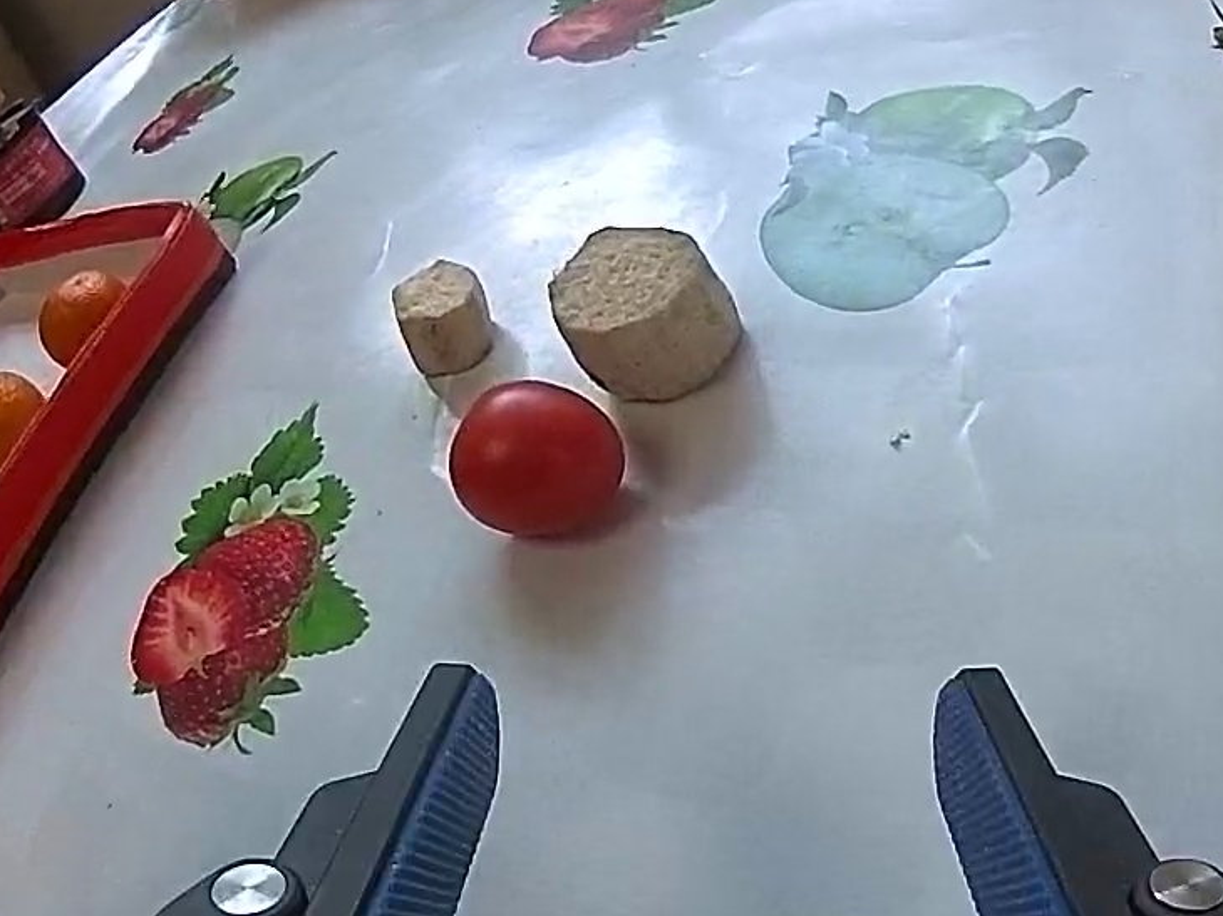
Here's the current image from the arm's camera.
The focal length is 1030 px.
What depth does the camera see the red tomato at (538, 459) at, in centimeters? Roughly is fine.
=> 20 cm.
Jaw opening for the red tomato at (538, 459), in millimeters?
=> 35 mm.
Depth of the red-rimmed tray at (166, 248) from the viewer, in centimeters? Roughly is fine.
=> 30 cm.
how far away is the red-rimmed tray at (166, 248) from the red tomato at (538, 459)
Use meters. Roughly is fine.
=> 0.19 m.
